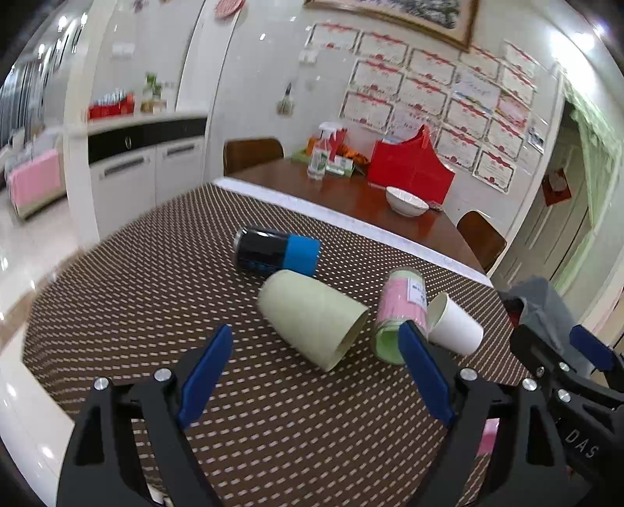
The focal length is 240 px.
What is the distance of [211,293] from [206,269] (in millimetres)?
49

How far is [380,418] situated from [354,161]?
3.817ft

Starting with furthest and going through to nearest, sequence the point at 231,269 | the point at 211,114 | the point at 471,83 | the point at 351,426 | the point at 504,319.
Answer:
the point at 211,114 → the point at 471,83 → the point at 504,319 → the point at 231,269 → the point at 351,426

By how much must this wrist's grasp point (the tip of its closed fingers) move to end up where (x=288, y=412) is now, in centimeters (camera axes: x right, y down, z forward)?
(-2.5, 11.1, 6.7)

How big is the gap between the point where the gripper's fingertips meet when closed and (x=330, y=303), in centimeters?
10.2

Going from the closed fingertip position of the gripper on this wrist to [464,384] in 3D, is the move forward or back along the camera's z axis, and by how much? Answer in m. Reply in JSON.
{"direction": "back", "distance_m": 0.066}

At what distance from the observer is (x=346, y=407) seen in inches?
8.42

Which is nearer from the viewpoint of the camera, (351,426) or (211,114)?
(351,426)

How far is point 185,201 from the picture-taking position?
0.47 m

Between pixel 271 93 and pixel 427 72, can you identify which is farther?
pixel 271 93

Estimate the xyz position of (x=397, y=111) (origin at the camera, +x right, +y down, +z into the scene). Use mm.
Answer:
(449, -803, 1062)

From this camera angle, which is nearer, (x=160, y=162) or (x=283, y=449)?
(x=283, y=449)

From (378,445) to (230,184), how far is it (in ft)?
2.14

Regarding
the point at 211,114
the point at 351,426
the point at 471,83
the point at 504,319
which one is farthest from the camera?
the point at 211,114

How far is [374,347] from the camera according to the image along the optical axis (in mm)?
269

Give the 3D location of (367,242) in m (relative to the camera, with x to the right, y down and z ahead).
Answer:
(0.118, -0.039, 0.527)

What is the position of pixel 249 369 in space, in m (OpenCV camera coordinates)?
(-0.068, 0.113, 0.225)

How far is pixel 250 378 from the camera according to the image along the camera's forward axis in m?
0.22

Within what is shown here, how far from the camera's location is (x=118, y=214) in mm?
912

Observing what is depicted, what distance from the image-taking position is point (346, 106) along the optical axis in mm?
1116

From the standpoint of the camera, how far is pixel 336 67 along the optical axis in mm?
1005

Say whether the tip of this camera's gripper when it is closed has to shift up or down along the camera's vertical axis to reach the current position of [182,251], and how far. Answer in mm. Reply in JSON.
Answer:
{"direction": "up", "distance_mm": 49}

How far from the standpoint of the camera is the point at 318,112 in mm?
1173

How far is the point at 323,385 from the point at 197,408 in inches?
7.42

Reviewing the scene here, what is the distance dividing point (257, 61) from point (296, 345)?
5.147ft

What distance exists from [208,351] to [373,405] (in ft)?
0.69

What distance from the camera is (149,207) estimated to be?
44.46 inches
